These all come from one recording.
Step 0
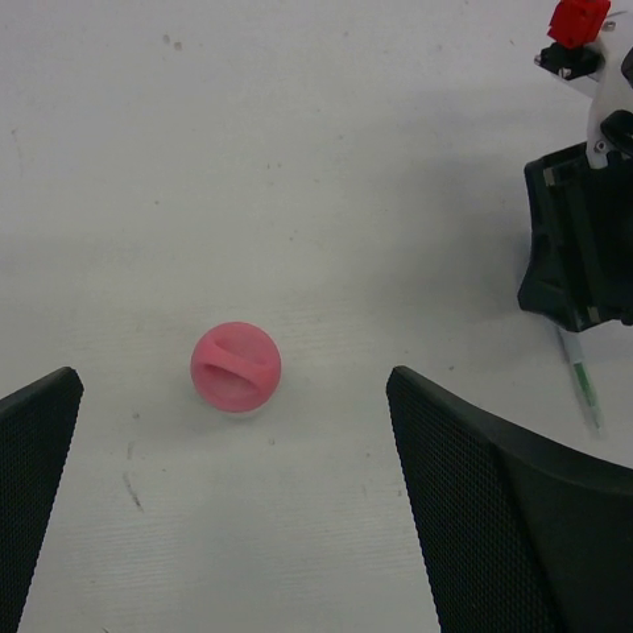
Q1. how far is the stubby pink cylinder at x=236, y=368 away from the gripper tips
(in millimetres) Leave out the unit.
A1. 72

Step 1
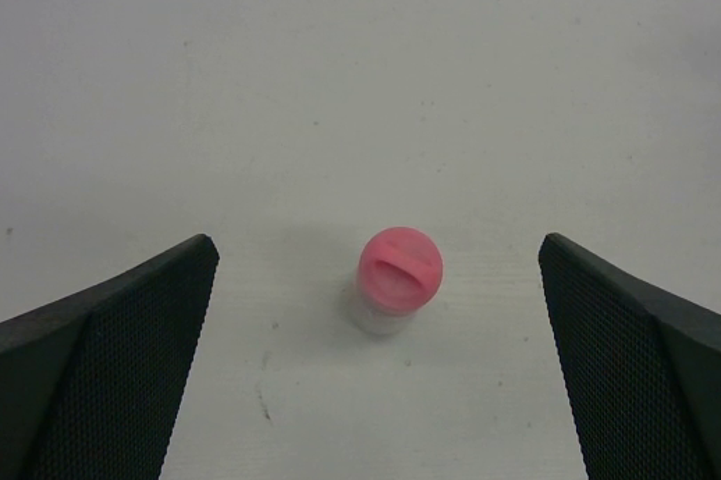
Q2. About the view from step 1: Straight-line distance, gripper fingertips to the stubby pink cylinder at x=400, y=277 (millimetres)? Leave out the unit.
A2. 111

